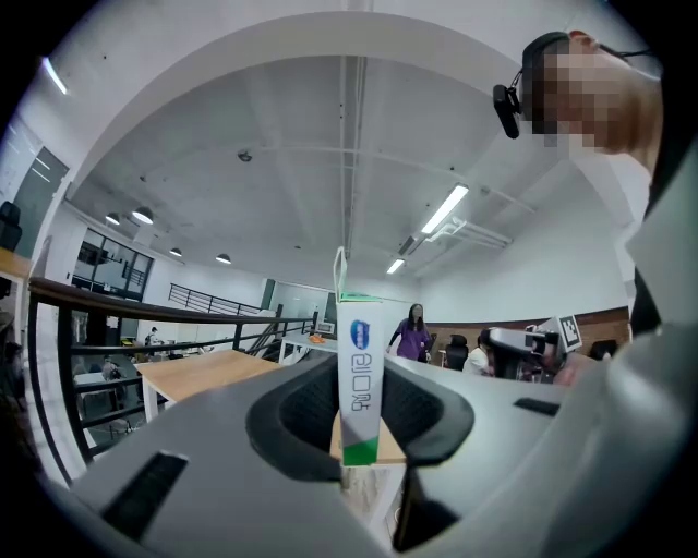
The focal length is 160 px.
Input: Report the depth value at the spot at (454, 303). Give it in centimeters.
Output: 383.9 cm
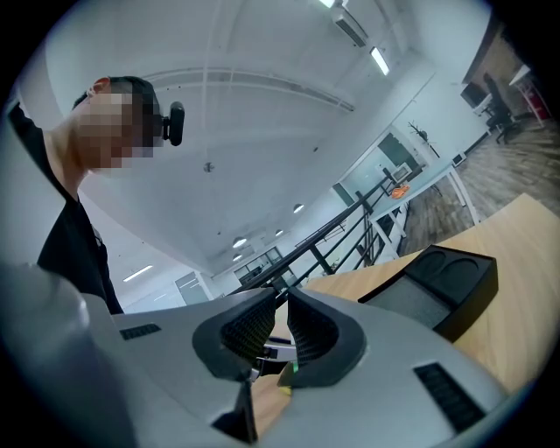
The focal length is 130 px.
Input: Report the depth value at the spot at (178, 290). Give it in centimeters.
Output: 395.2 cm
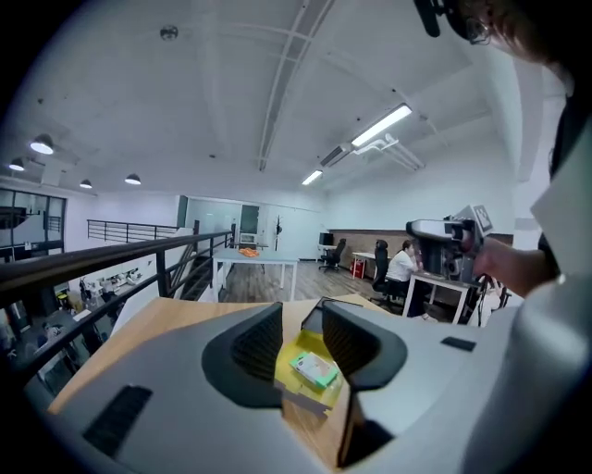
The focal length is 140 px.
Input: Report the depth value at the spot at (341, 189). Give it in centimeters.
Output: 501.5 cm
